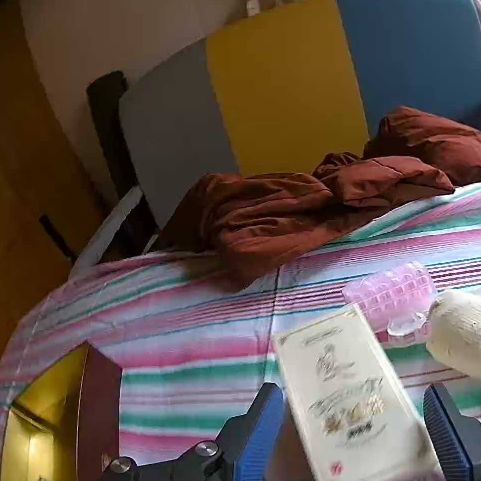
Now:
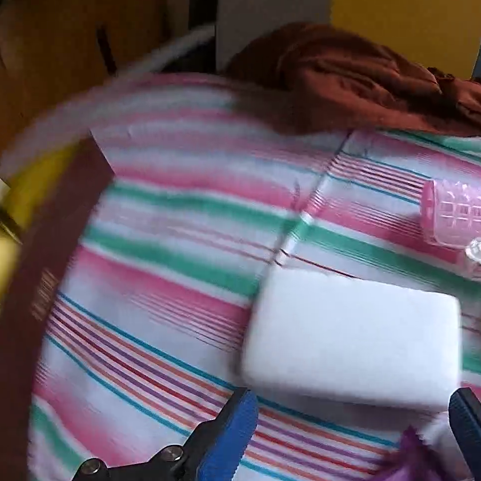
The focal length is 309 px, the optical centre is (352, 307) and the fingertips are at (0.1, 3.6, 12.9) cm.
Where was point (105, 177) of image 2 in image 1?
[115, 372]
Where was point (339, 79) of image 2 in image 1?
[249, 229]
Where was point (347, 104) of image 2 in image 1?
[263, 250]
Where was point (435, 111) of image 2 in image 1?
[335, 212]
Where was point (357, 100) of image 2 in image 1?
[270, 241]
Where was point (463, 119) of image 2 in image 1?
[357, 210]
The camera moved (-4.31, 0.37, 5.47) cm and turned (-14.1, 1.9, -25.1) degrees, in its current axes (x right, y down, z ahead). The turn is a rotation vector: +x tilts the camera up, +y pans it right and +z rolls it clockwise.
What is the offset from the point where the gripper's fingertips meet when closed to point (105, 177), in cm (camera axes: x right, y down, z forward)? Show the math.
Same point in image 1: (115, 372)
Lens distortion: too large to triangulate
Depth by eye ≈ 18.4 cm
Right of the camera ≈ -21.2 cm
Down from the camera ≈ -11.1 cm
From the fingertips = (right, down, depth) − fingertips = (-21.2, -11.1, 18.4) − (0.1, 3.6, 12.9) = (-21.3, -14.7, 5.5) cm
Would the fingertips close on that exact spot? no
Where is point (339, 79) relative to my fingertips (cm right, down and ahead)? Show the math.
Same point in image 1: (249, 229)
Lens distortion: significant, but it mostly cancels in the depth
With the camera's turn undone = (249, 229) rotated by (14.1, -1.9, 25.1) degrees = (291, 96)
Parallax in x = 291 − 339 = -48 px
Pixels from centre = 291 − 352 = -61 px
Depth = (focal length × move right − pixels from centre × move ahead) ÷ parallax = (309 × (-4.31) − (-61) × 5.47) ÷ (-48) = (-1331.79 − (-333.67)) ÷ (-48) = -998.12 ÷ (-48) = 20.8 cm
Right of the camera ≈ -1.1 cm
Down from the camera ≈ -19.2 cm
From the fingertips = (right, down, depth) − fingertips = (-1.1, -19.2, 20.8) − (0.1, 3.6, 12.9) = (-1.2, -22.8, 7.9) cm
Would the fingertips close on that exact spot? no
